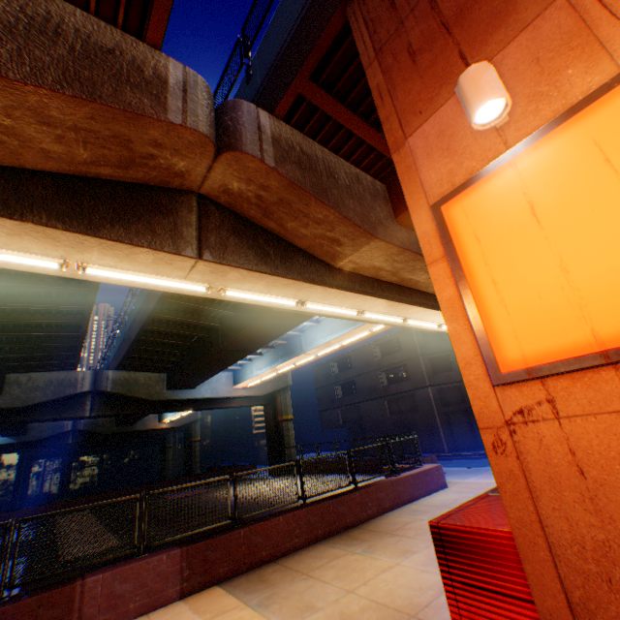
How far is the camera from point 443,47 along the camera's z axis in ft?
10.6

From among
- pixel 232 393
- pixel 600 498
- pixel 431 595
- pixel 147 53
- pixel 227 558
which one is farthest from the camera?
pixel 232 393

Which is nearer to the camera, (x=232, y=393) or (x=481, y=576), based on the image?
(x=481, y=576)

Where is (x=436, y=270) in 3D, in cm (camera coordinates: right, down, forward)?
(121, -38, 298)

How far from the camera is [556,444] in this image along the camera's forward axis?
2109 mm

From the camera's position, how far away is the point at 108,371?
21750 mm

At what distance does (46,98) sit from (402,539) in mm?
11349

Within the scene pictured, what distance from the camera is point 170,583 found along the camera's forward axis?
6.82 metres

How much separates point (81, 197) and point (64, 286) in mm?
8588

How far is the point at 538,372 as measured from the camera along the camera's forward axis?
2078 mm

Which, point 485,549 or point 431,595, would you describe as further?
point 431,595

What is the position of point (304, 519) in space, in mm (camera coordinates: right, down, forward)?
(-157, 6184, 9141)

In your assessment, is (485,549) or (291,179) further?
(291,179)

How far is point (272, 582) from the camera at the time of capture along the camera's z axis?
692 cm

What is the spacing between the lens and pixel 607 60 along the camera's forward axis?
2.14 m

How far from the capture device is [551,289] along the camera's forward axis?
2.07 meters

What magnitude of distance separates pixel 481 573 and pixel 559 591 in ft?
2.10

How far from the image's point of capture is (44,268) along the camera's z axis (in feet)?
17.5

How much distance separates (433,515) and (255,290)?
9.10m

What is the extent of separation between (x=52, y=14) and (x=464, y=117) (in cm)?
548

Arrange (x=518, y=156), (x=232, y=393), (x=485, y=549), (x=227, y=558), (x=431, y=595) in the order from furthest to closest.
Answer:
(x=232, y=393), (x=227, y=558), (x=431, y=595), (x=485, y=549), (x=518, y=156)

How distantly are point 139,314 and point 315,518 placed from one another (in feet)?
44.6

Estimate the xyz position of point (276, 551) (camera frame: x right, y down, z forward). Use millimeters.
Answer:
(-900, 6512, 8352)
